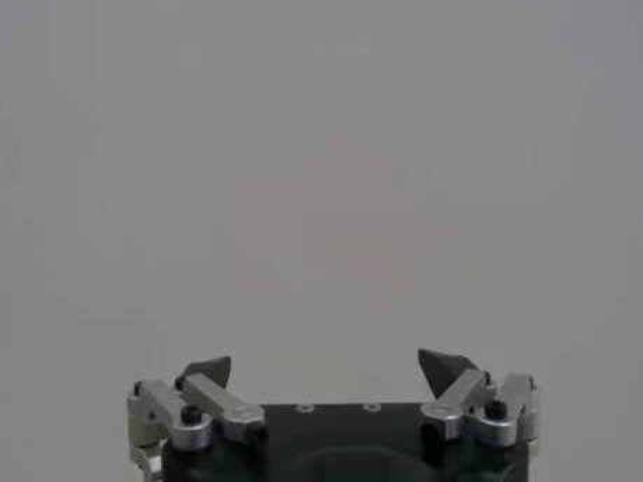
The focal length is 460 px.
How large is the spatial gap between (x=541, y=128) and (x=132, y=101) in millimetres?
513

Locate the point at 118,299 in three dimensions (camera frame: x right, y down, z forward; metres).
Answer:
(-0.273, 0.078, 0.607)

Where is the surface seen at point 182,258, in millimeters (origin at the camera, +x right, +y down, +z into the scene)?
(-182, 23, 598)

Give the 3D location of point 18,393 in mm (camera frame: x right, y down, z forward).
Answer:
(-429, 215, 628)

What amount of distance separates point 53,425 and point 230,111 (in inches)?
19.07

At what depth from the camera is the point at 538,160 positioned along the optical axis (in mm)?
530

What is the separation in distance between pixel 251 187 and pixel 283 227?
0.07 meters

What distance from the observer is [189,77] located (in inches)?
23.81

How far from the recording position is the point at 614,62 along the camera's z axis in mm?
523

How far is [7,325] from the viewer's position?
0.63 metres

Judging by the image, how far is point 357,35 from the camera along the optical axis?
1.887ft

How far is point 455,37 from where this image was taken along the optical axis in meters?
0.56

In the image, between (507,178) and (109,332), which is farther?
(109,332)

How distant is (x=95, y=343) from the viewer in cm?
61.4

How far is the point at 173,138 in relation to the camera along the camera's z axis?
1.987ft

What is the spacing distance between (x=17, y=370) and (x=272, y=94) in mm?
524

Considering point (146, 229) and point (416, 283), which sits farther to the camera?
point (146, 229)

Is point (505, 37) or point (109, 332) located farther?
point (109, 332)

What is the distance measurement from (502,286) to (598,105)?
0.748ft

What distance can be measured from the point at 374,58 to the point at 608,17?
0.26m

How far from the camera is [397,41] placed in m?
0.57
